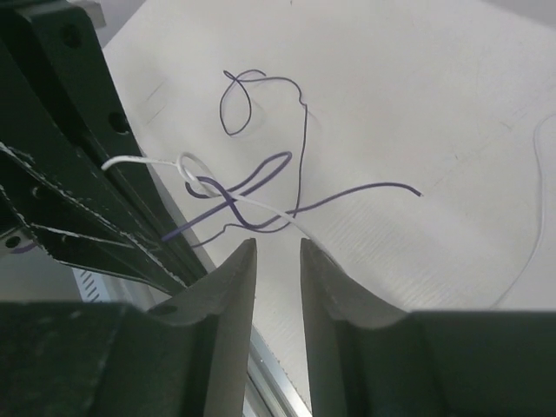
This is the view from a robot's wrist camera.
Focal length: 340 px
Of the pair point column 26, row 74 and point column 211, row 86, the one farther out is point column 211, row 86.
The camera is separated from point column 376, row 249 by 11.0 inches.
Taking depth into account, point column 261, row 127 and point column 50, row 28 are 10.8 inches apart.
